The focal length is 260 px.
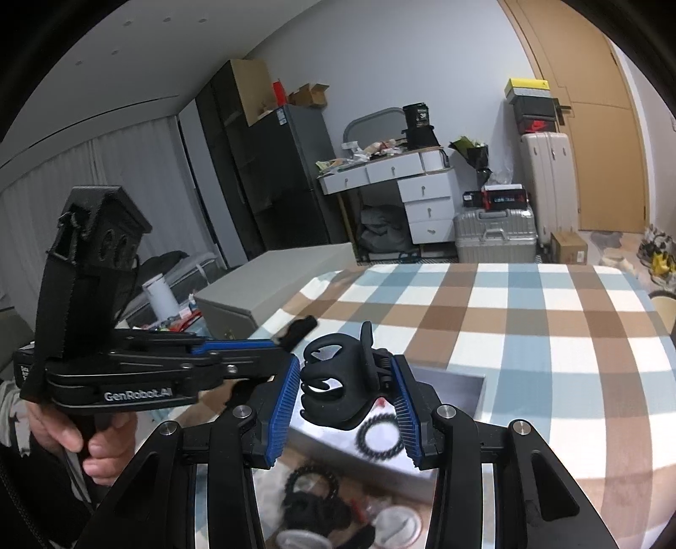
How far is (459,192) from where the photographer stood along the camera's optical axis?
1683 mm

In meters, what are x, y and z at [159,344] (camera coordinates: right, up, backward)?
(-0.129, -0.036, -0.145)

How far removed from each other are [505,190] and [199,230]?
330.4 cm

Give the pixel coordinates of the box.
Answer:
(477, 388)

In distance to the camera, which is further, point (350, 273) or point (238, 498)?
point (350, 273)

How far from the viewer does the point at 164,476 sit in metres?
0.04

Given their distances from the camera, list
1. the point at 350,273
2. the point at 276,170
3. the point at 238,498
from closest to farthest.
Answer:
the point at 238,498
the point at 350,273
the point at 276,170

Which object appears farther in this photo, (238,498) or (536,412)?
(536,412)

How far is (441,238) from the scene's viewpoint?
1.63 m

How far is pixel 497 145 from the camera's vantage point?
1.44m

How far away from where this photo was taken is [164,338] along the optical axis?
153mm

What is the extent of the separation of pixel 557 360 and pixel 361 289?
1.278 feet

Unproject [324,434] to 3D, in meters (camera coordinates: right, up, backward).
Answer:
(-0.022, -0.145, -0.241)

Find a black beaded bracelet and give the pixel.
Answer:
[312, 482]

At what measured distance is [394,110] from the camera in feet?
5.35

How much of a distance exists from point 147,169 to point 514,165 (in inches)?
151.79

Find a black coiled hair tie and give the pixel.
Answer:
[377, 437]

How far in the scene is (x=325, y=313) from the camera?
486 millimetres

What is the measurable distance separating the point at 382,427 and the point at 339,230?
204.2 cm

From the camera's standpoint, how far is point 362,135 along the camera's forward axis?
1874 mm
